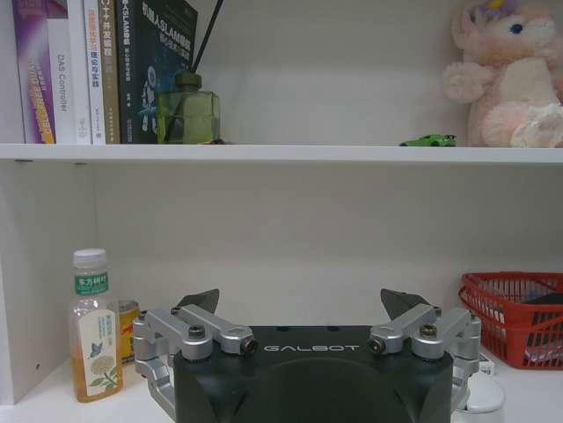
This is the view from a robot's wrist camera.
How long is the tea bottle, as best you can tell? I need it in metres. Approx. 0.21 m.
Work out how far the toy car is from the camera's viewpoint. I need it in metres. Approx. 0.51 m.
